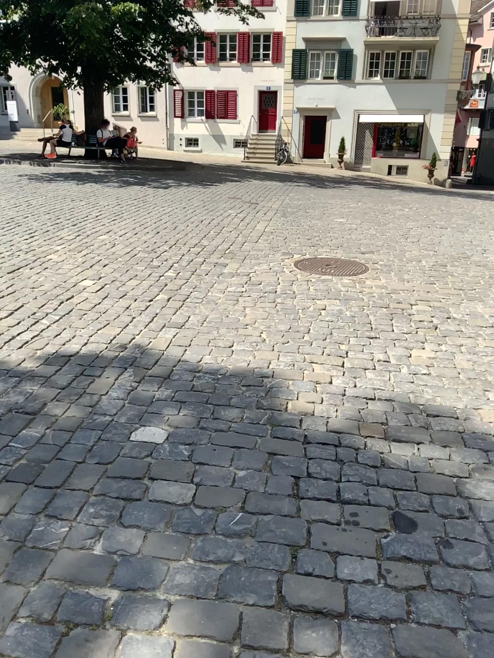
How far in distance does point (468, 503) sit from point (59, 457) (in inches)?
68.7

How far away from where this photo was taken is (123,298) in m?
4.51

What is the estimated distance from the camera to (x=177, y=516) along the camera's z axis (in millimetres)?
2105

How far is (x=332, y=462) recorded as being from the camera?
2.47 meters

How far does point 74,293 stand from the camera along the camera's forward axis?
459 centimetres

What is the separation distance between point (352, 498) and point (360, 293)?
2.78 metres

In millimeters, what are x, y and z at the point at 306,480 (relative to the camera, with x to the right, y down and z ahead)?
(247, 654, 2340)

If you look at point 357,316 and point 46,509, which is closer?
point 46,509

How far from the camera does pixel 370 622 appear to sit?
169 centimetres

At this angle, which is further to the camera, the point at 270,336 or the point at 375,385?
the point at 270,336

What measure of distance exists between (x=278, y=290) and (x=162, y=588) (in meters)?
3.29

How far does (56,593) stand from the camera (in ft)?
5.77

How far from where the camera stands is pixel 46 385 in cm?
306

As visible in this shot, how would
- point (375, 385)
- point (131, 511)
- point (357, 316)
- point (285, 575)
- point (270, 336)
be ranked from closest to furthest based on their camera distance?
point (285, 575) → point (131, 511) → point (375, 385) → point (270, 336) → point (357, 316)

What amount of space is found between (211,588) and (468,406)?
1.87 metres

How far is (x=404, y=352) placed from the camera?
12.0 ft

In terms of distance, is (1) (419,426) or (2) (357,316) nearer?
(1) (419,426)

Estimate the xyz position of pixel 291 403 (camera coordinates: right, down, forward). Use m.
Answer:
(0.23, 0.41, 2.96)

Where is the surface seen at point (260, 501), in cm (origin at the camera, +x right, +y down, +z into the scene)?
(5, 70, 220)

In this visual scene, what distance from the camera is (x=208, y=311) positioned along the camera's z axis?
428 centimetres

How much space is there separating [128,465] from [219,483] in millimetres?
412

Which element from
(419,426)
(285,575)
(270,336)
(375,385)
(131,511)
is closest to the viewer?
(285,575)

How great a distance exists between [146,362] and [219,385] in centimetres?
54
